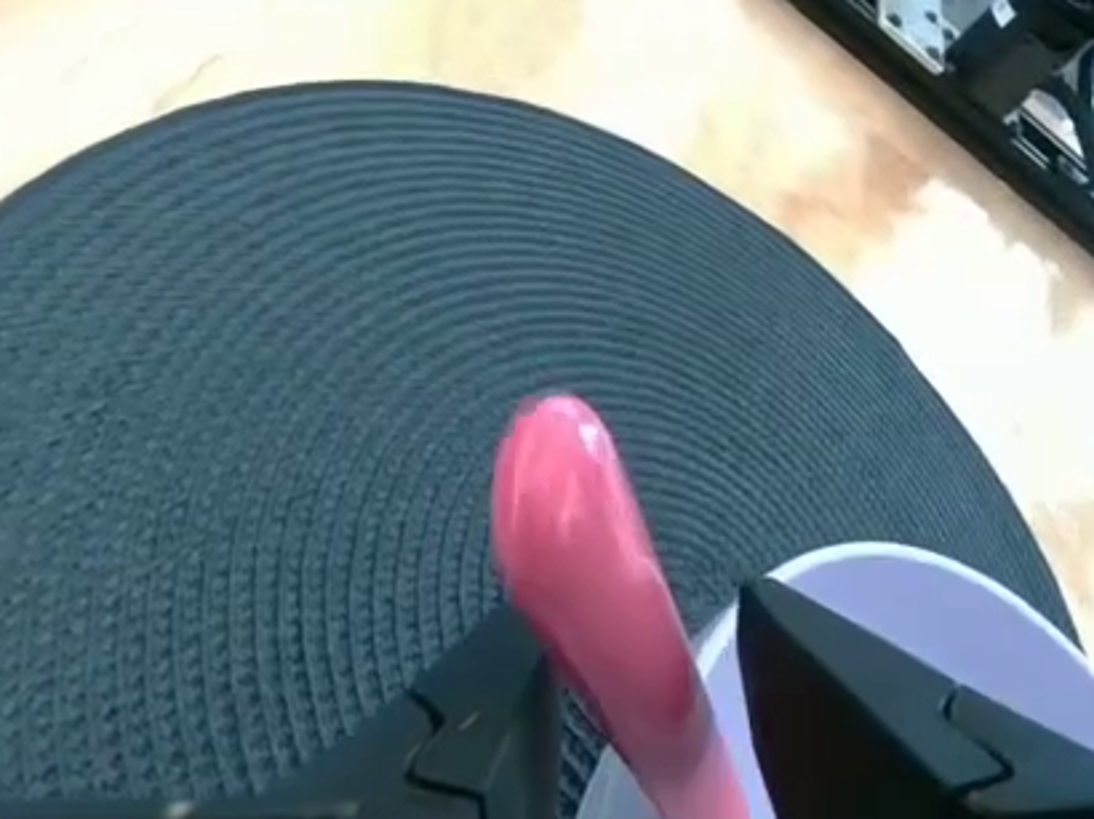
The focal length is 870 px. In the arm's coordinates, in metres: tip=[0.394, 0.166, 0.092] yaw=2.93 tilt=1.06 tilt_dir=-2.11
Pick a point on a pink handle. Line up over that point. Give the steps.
Pink handle: at (572, 545)
Where the gripper would land: (417, 764)
Offset right in the image ≈ -0.026 m (measured in the arm's xy plane; from this camera angle, the point appears right of the landing spot)
Offset up in the image ≈ -0.012 m (measured in the arm's xy plane; from this camera angle, the point appears above the landing spot)
Image right, in the arm's axes = (cos(yaw), sin(yaw)) = (cos(2.93), sin(2.93)) = (-0.978, 0.210)
Image up, in the arm's axes = (-sin(yaw), cos(yaw)) = (-0.210, -0.978)
Move = offset right × image right + offset up × image up = -0.026 × (-0.978, 0.210) + (-0.012) × (-0.210, -0.978) = (0.028, 0.006) m
New position = tip + move = (0.394, 0.166) + (0.028, 0.006) = (0.422, 0.172) m
Length of the move = √(0.028² + 0.006²) = 0.029 m
Lined up before the move (within 0.02 m)? 0.029 ≥ 0.02, so no
